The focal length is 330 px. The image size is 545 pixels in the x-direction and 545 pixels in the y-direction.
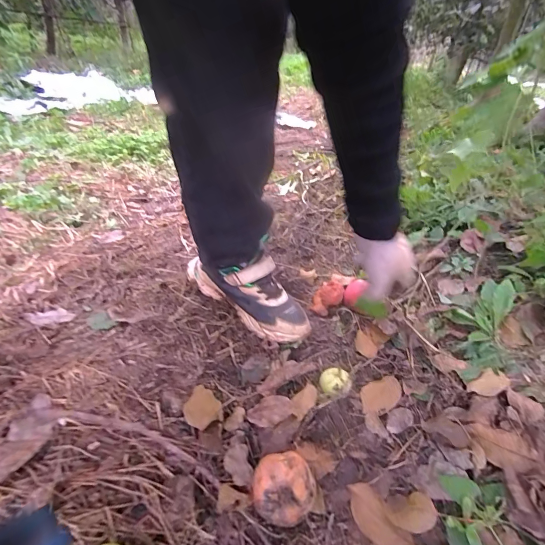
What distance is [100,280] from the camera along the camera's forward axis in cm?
62.5

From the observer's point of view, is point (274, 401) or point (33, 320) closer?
point (274, 401)

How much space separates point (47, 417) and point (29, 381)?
0.063 metres

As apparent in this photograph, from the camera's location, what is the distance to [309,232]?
83.1 cm

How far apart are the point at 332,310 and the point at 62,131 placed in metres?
1.459

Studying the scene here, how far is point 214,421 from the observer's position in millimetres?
397

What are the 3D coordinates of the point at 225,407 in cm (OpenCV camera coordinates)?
(-6.1, 17.7, 42.9)

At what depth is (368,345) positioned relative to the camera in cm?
53.0

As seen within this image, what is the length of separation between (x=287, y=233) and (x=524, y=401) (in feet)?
1.851

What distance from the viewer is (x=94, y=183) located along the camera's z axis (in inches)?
40.24

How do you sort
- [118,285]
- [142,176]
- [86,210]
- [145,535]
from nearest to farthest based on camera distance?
1. [145,535]
2. [118,285]
3. [86,210]
4. [142,176]

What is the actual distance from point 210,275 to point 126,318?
6.01 inches

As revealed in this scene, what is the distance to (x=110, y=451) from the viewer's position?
364mm

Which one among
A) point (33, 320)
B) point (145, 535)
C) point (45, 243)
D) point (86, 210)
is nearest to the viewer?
point (145, 535)

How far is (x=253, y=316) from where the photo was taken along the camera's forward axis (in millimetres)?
546

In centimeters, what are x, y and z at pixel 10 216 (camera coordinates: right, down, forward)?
(-63.7, -13.7, 79.8)

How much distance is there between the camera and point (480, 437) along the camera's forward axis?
36.9 centimetres

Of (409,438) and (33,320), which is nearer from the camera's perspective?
(409,438)

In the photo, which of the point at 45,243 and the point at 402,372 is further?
the point at 45,243

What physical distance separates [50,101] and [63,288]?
198.3 cm

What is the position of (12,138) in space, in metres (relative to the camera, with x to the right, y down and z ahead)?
(-1.017, -0.525, 1.284)

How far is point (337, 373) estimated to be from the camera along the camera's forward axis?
465mm

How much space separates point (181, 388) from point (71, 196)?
2.419 ft
